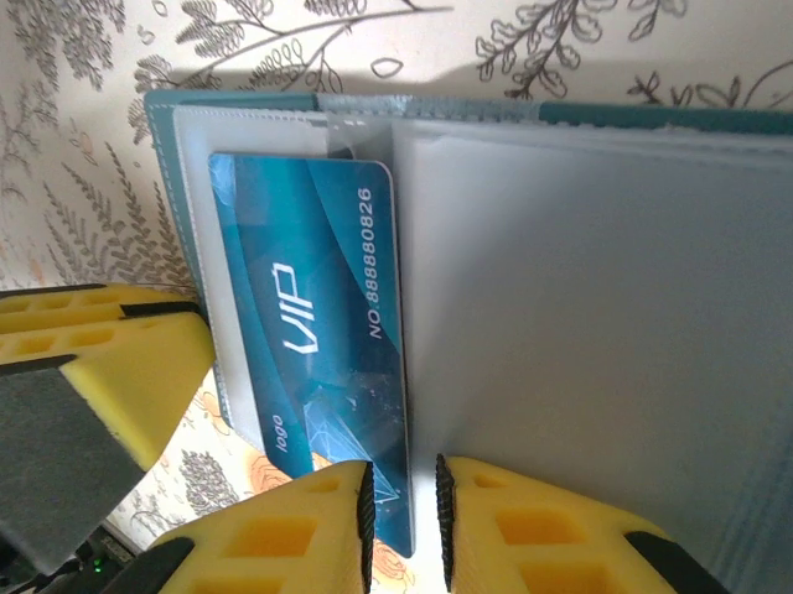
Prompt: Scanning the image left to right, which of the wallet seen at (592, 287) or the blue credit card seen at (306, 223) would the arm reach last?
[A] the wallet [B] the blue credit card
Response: [A]

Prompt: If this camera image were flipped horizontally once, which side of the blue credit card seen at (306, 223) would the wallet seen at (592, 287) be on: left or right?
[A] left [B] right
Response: [A]

